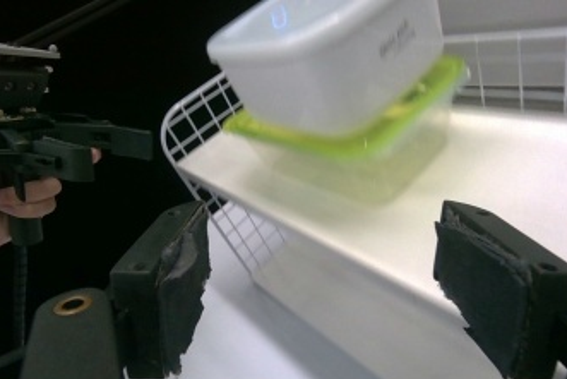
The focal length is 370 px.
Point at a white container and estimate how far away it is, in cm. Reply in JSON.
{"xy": [319, 59], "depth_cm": 17.9}
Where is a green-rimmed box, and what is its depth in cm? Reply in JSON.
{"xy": [365, 163], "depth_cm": 19.8}
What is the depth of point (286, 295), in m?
0.450
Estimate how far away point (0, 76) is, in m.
0.258
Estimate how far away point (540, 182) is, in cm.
20.1
